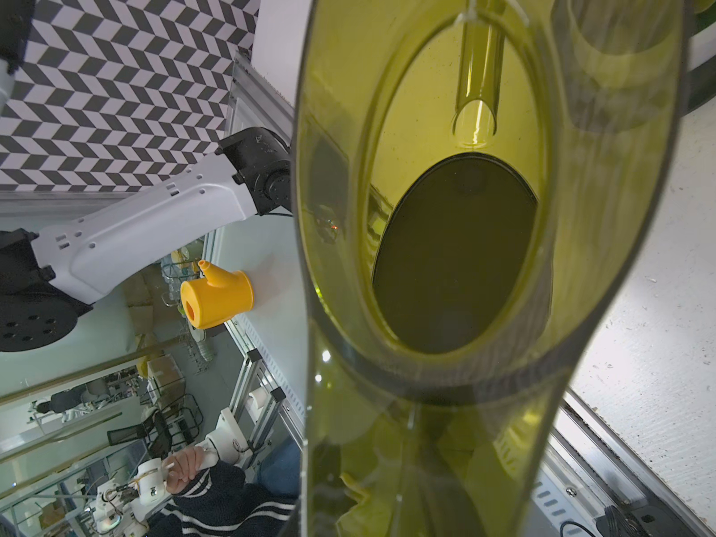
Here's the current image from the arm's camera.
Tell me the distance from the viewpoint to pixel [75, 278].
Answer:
27.3 centimetres.
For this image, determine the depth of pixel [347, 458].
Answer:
9.0 centimetres.
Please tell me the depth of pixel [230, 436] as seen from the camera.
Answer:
77.8 centimetres.
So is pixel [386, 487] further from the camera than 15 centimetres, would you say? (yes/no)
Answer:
No.
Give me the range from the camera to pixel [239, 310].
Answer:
62.5 centimetres.
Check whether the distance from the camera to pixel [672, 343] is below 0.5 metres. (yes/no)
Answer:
Yes.
